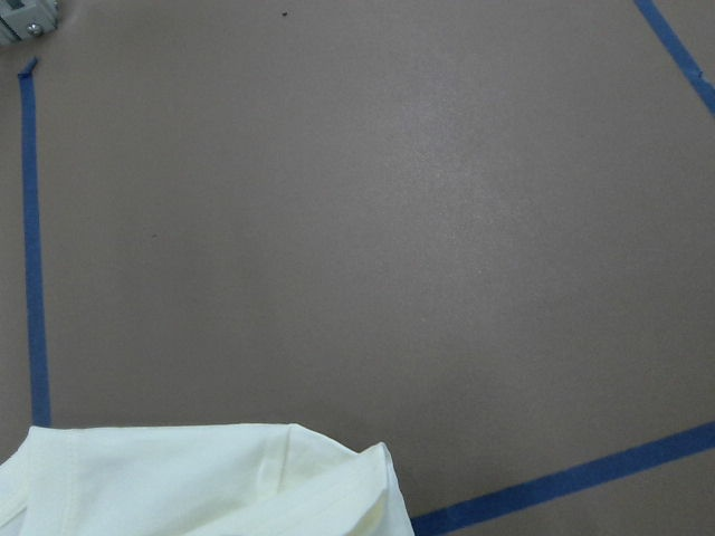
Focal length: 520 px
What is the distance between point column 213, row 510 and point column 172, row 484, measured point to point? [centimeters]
2.5 centimeters

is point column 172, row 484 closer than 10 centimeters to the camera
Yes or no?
no

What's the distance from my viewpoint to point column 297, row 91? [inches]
12.9 inches

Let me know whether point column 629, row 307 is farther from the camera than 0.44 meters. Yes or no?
no

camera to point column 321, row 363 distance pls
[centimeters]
26.2 centimeters

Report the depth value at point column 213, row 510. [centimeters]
24.0 centimeters

